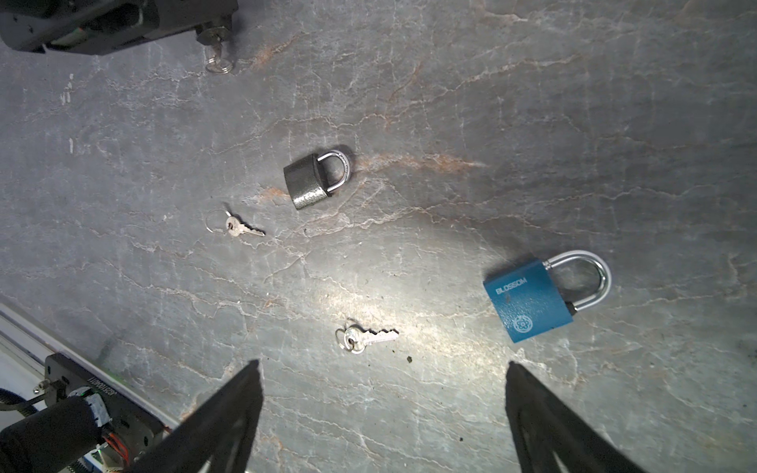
**Question:** Would the horizontal pixel coordinate of the centre be larger than that of the blue padlock located at (532, 308)? Format: JSON
**Answer:** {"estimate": "no"}

**Question:** Were the wrist camera rolled upside down about its lens axis, would the blue padlock located at (532, 308) show up to the left or right of the grey padlock located at (308, 188)? Format: JSON
**Answer:** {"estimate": "left"}

**Question:** Would nudging the camera rightward bring the small key located at (235, 225) closer to the middle of the view? Format: JSON
**Answer:** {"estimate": "no"}

**Question:** Which side of the gripper, from the camera's view, would a correct description put the small key located at (235, 225) on, left or right? Format: JSON
**Answer:** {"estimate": "left"}

**Question:** Could a small rightward step, from the camera's view, help line the gripper up with the grey padlock located at (308, 188)? Format: JSON
**Answer:** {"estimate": "no"}

